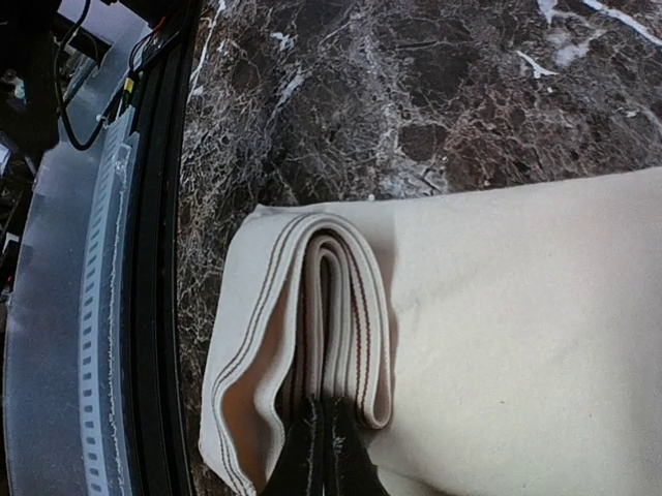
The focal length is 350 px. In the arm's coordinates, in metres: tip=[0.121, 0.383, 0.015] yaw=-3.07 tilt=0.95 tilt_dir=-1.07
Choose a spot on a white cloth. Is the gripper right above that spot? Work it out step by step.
White cloth: pixel (511, 300)
Going straight down, the gripper lands at: (336, 424)
Offset right in the image ≈ 0.055 m
Offset up in the image ≈ 0.030 m
Image right, in the arm's axes = (cos(yaw), sin(yaw)) = (cos(-3.07), sin(-3.07)) = (-0.997, -0.072)
Image up, in the arm's axes = (-sin(yaw), cos(yaw)) = (0.072, -0.997)
Move = offset right * image right + offset up * image up = 0.055 * (-0.997, -0.072) + 0.030 * (0.072, -0.997) = (-0.053, -0.034) m
Goal = tip + move = (0.121, 0.383) + (-0.053, -0.034) = (0.068, 0.349) m
Length of the move = sqrt((-0.053)^2 + (-0.034)^2) = 0.063 m
Lined up (within 0.02 m)? 0.063 >= 0.02, so no
